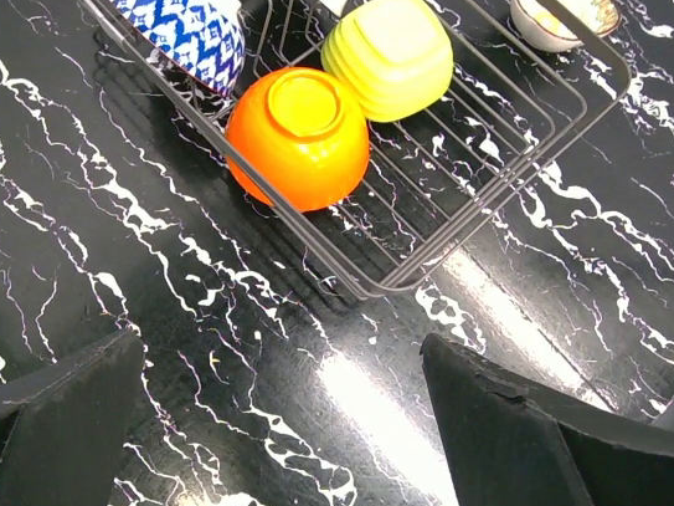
What advance is still needed to bring the fingertips level with the orange bowl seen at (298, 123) (centimetres)?
22.1 cm
